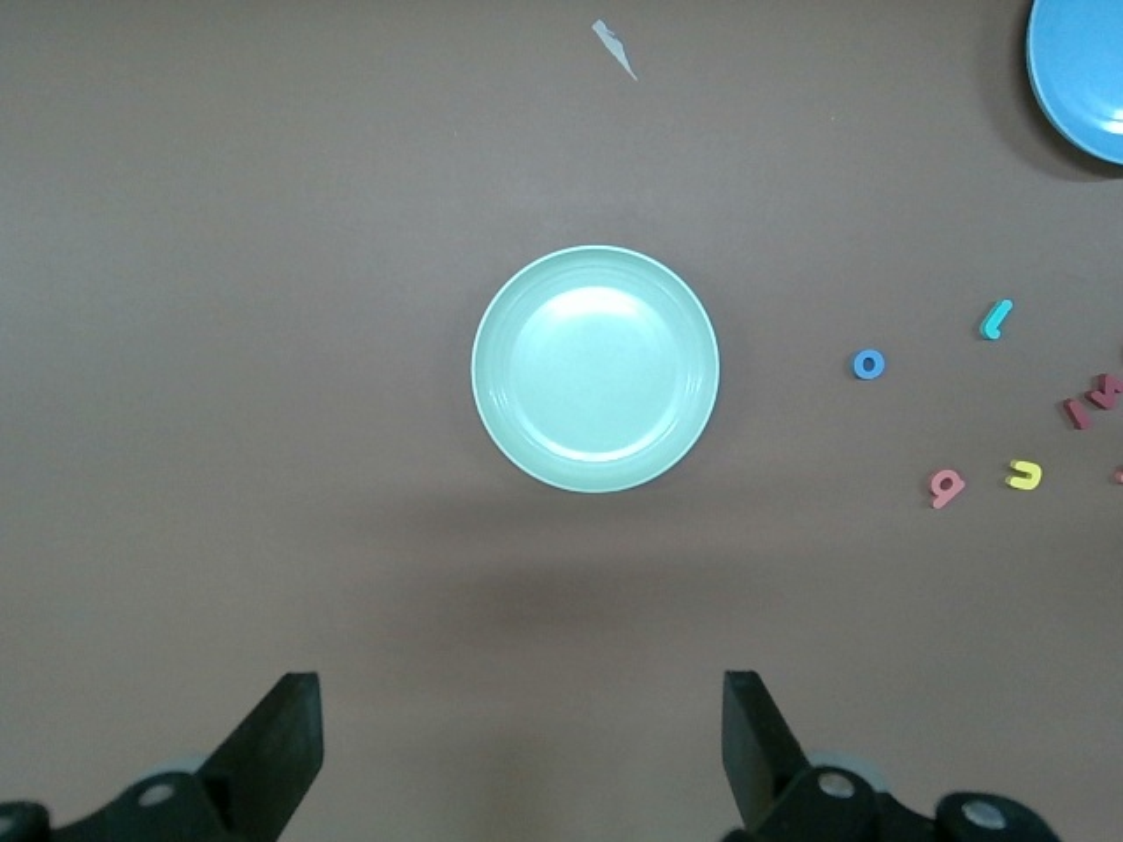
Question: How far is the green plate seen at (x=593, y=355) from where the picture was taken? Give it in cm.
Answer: ~56.3 centimetres

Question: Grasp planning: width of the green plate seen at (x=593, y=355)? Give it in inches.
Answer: ~7.7 inches

